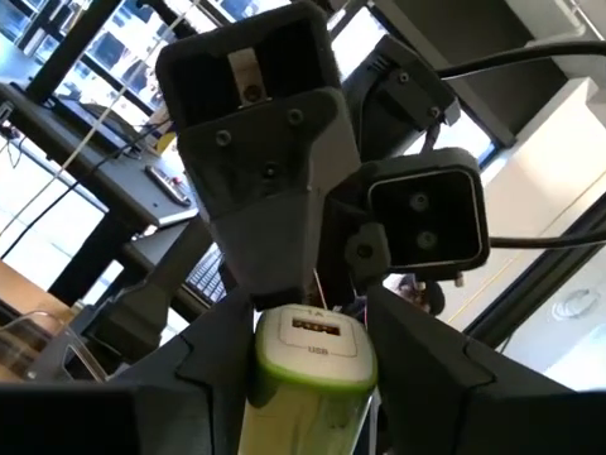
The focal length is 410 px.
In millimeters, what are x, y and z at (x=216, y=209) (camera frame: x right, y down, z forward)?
(-25, -5, 114)

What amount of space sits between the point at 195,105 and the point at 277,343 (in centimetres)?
9.1

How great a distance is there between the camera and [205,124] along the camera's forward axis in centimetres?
13.3

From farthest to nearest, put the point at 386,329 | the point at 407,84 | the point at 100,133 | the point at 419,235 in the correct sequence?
1. the point at 100,133
2. the point at 407,84
3. the point at 419,235
4. the point at 386,329

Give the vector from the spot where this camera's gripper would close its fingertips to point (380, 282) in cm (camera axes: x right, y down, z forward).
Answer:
(3.2, 0.4, 7.0)

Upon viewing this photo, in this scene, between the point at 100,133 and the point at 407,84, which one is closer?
the point at 407,84

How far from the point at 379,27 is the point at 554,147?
152.7 centimetres

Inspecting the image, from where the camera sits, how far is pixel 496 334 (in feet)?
1.798

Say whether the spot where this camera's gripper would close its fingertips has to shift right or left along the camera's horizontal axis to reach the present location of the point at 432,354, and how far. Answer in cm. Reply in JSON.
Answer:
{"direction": "right", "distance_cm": 2.0}

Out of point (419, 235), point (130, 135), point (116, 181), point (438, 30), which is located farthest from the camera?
point (438, 30)

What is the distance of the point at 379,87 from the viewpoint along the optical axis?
22.4 centimetres

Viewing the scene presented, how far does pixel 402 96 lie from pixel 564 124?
3382mm

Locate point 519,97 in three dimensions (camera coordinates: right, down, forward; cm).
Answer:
(154.6, -92.9, 305.7)

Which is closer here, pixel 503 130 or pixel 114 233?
pixel 114 233

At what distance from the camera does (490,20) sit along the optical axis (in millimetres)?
3073

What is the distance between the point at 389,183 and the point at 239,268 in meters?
0.101

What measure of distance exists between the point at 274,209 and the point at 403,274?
0.118 meters

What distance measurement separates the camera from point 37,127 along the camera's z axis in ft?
2.684

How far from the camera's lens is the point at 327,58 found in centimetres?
13.7

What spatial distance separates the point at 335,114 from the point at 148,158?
1144mm

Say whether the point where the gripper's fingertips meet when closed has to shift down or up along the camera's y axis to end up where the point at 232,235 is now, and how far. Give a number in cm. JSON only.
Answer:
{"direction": "up", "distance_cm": 1.8}

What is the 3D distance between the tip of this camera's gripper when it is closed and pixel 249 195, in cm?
3.5

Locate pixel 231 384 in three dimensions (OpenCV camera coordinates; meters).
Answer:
(-0.013, 0.028, 0.072)

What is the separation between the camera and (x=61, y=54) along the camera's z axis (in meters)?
0.870

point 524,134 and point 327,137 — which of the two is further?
point 524,134

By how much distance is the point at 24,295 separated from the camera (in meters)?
0.580

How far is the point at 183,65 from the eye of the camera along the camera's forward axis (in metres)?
0.136
